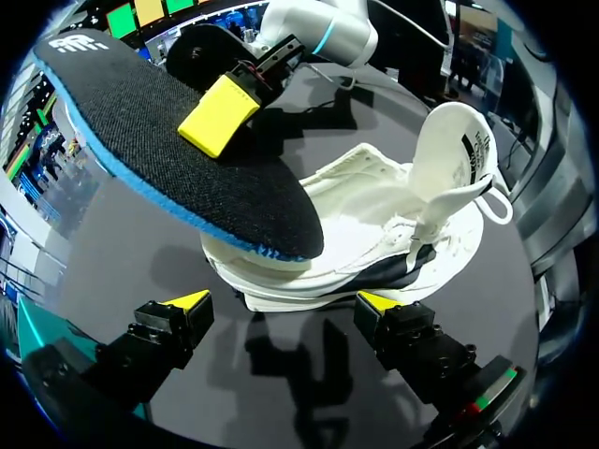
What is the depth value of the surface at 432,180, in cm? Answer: 11.0 centimeters
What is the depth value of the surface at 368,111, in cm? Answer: 37.2 centimeters
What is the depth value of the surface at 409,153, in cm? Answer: 28.6 centimeters
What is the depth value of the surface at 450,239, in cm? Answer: 13.1 centimeters
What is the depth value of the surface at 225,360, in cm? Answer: 15.5 centimeters
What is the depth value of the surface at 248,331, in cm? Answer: 17.2 centimeters
